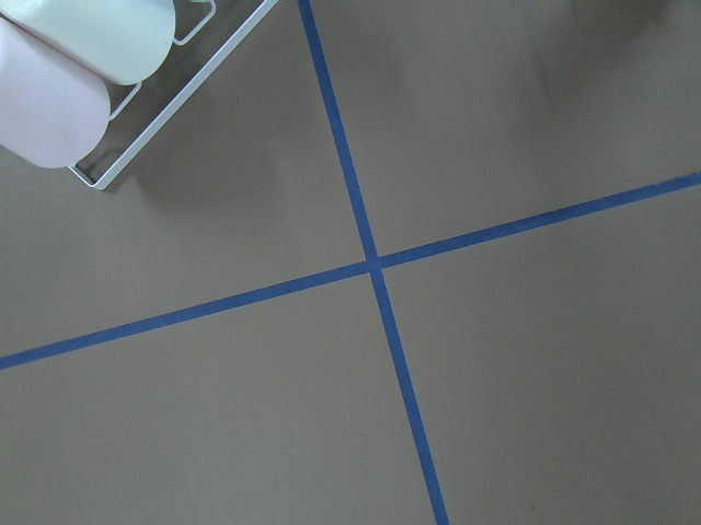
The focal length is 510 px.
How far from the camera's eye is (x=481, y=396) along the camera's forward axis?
0.408 meters

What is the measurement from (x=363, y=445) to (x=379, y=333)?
92 millimetres

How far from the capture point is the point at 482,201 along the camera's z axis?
0.412 meters

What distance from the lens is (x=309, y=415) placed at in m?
0.415

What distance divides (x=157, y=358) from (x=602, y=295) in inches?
14.39

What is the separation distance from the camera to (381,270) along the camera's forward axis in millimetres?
415

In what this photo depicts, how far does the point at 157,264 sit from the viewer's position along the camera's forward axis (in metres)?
0.425

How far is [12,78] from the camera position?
28.1 cm

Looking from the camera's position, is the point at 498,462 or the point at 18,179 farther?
the point at 18,179

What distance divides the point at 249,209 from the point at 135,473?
0.238 m

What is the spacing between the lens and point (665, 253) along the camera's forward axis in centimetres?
40.3

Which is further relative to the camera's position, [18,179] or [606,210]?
[18,179]

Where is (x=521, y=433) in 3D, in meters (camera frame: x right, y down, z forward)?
(0.136, 0.134, 0.406)

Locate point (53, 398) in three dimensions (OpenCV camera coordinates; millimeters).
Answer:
(-250, 112, 427)

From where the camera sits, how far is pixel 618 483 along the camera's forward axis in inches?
15.78

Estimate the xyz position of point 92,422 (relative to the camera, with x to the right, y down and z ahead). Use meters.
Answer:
(-0.216, 0.132, 0.425)

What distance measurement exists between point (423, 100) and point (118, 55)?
0.227 meters

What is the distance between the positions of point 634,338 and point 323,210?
10.56 inches

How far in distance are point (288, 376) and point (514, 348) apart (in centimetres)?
18.3

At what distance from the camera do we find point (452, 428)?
40.9cm
